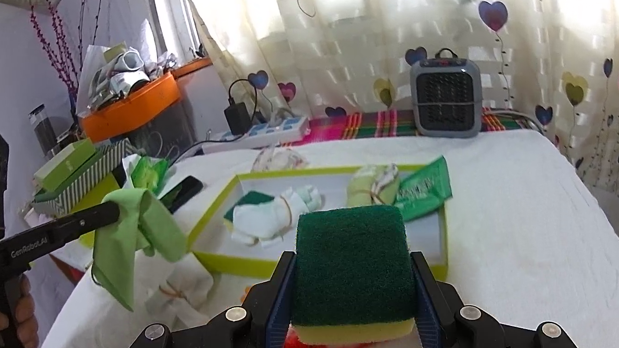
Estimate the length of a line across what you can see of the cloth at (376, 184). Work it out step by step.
True span ≈ 5.6 cm
Endpoints: (348, 186), (399, 184)
Span in pixels = √((399 - 348)² + (186 - 184)²) = 51 px
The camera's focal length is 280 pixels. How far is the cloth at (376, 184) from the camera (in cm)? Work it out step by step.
Depth = focal length × true span / span in pixels = 280 × 5.6 / 51 = 30.7 cm
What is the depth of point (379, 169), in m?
0.321
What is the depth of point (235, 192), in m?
0.380
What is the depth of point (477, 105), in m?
0.405
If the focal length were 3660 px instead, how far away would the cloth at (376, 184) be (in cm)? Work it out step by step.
Depth = focal length × true span / span in pixels = 3660 × 5.6 / 51 = 401.9 cm
